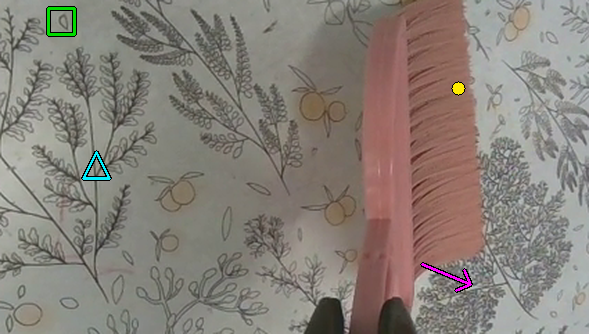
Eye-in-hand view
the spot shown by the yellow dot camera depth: 25 cm
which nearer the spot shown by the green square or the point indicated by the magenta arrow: the spot shown by the green square
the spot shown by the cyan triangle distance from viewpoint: 22 cm
